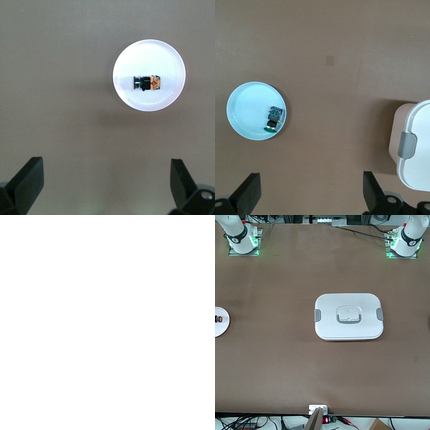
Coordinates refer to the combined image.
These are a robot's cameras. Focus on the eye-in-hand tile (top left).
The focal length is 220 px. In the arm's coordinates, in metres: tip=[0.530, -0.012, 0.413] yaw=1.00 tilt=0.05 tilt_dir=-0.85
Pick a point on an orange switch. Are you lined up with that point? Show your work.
Orange switch: pixel (146, 83)
Going straight down, the gripper lands at: (119, 82)
Error right in the image ≈ 0.068 m
Error up in the image ≈ -0.001 m
Image right, in the arm's axes = (cos(yaw), sin(yaw)) = (cos(1.00), sin(1.00)) = (0.540, 0.841)
Image up, in the arm's axes = (-sin(yaw), cos(yaw)) = (-0.841, 0.540)
Move = error right × image right + error up × image up = 0.068 × (0.540, 0.841) + (-0.001) × (-0.841, 0.540) = (0.038, 0.057) m
Goal = tip + move = (0.530, -0.012) + (0.038, 0.057) = (0.568, 0.045) m
Length of the move = √(0.038² + 0.057²) = 0.069 m
Lined up (within 0.02 m)? 0.069 ≥ 0.02, so no
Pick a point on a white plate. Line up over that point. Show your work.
White plate: pixel (167, 64)
Going straight down, the gripper lands at: (119, 82)
Error right in the image ≈ 0.126 m
Error up in the image ≈ 0.045 m
Image right, in the arm's axes = (cos(yaw), sin(yaw)) = (cos(1.00), sin(1.00)) = (0.540, 0.841)
Image up, in the arm's axes = (-sin(yaw), cos(yaw)) = (-0.841, 0.540)
Move = error right × image right + error up × image up = 0.126 × (0.540, 0.841) + 0.045 × (-0.841, 0.540) = (0.030, 0.130) m
Goal = tip + move = (0.530, -0.012) + (0.030, 0.130) = (0.560, 0.118) m
Length of the move = √(0.030² + 0.130²) = 0.133 m
Lined up before the move (within 0.02 m)? 0.133 ≥ 0.02, so no
